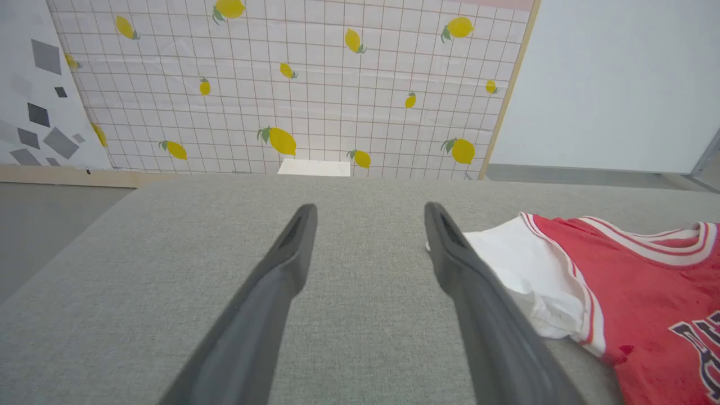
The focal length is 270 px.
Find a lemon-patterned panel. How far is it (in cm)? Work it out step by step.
Location: (280, 84)
Opposite edges: (79, 89), (511, 89)
Apparent size = 511 - 79 = 432 px
Real size ≈ 125.1 cm
Distance = focal length × real size / apparent size = 270 × 125.1 / 432 = 78.2 cm
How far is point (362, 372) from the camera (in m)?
0.168
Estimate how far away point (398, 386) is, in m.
0.162
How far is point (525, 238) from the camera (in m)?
0.272
